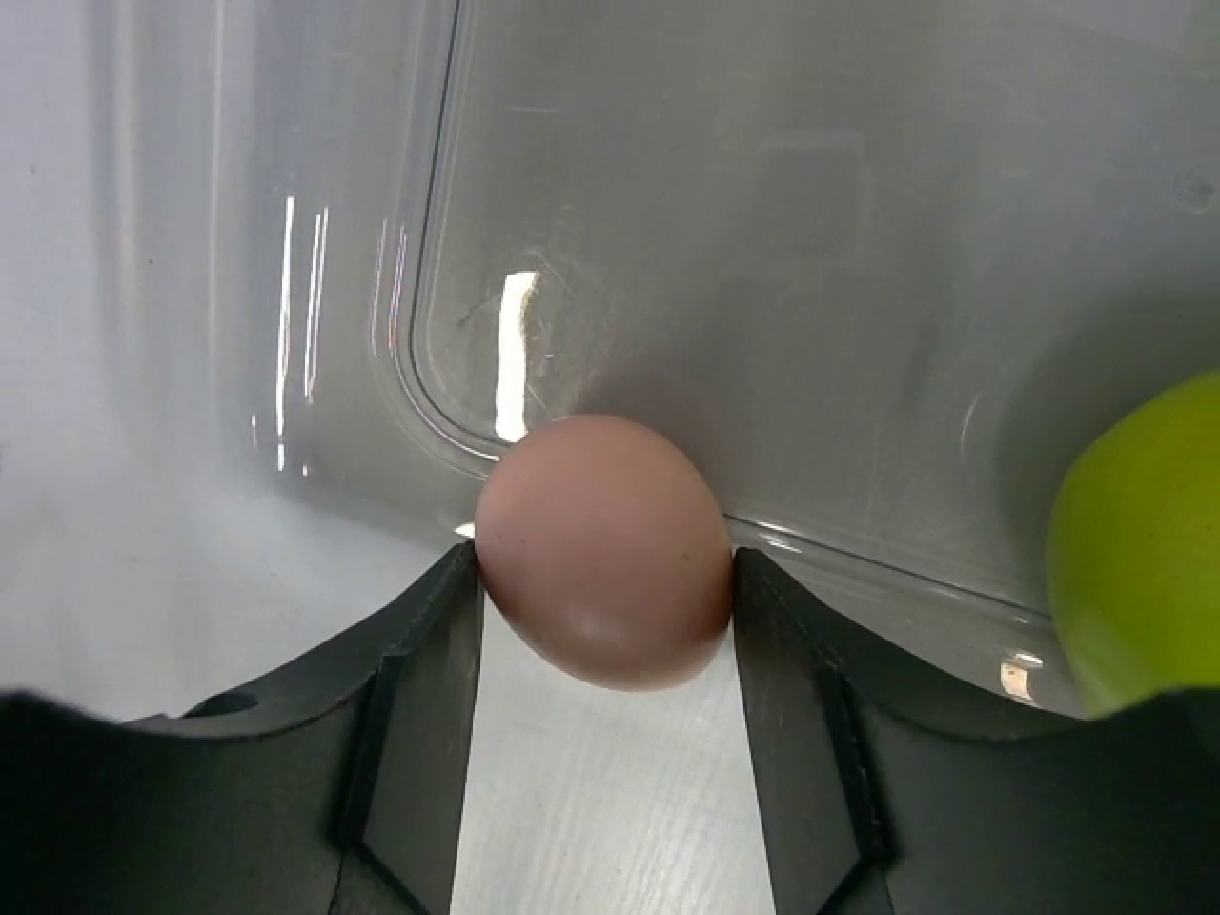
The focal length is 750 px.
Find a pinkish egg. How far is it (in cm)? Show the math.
Pixel: (601, 553)
Edges: (603, 416), (603, 687)
Apparent span = 687 − 416 = 271 px
Real span ≈ 5.0 cm
Depth = focal length × real span / apparent span = 750 × 5.0 / 271 = 13.8 cm
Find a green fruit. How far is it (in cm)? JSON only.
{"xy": [1144, 534], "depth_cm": 11.0}
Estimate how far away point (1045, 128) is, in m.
0.133
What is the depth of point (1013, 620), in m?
0.164
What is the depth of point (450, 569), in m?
0.127
